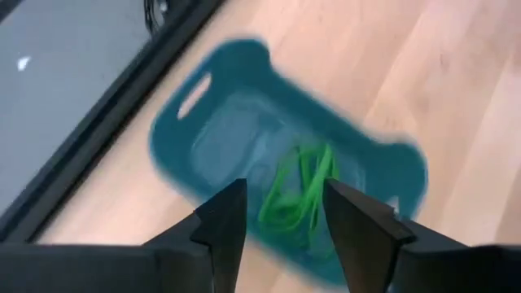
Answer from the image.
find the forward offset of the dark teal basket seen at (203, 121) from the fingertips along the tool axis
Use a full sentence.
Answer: The approach-axis offset between the TCP and the dark teal basket seen at (203, 121) is 9.2cm.
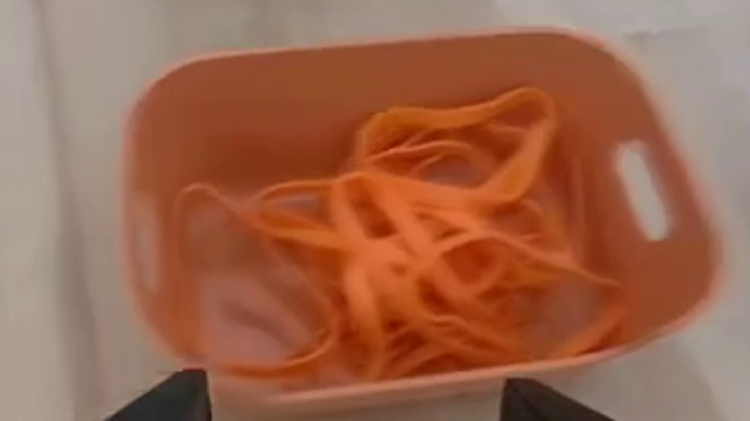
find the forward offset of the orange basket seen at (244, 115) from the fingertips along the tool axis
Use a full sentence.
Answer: The approach-axis offset between the TCP and the orange basket seen at (244, 115) is 13.7cm.
